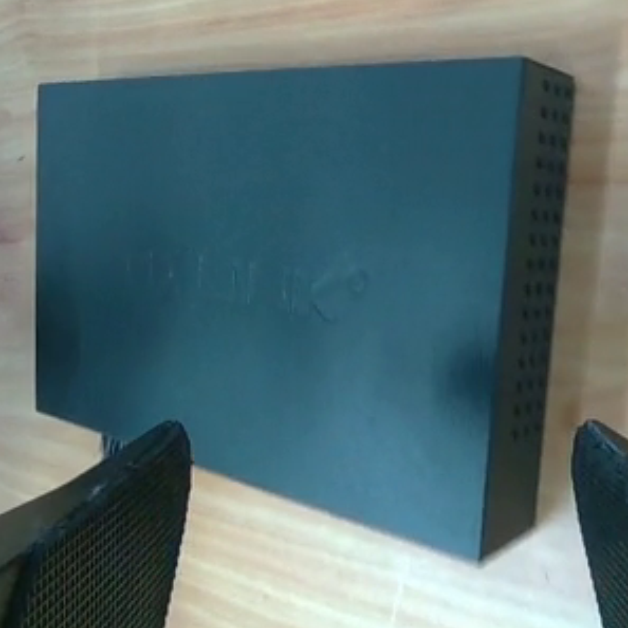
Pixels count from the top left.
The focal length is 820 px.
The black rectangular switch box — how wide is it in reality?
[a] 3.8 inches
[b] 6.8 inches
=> a
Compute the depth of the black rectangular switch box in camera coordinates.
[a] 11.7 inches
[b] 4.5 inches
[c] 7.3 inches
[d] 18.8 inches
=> c
